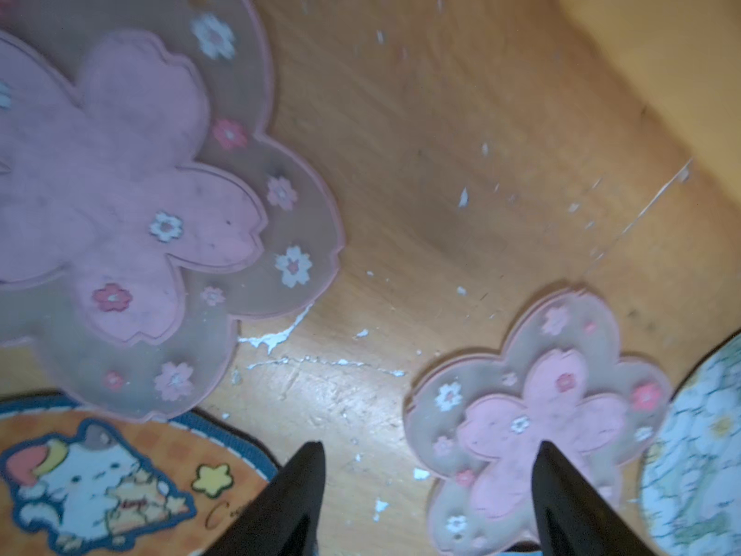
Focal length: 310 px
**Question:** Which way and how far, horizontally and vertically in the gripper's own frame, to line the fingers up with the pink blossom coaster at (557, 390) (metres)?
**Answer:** In gripper coordinates, pointing the fingers straight at the pink blossom coaster at (557, 390) calls for a shift of 0.076 m to the right and 0.038 m down.

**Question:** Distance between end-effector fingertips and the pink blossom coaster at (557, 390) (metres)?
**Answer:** Around 0.104 m to the pink blossom coaster at (557, 390).

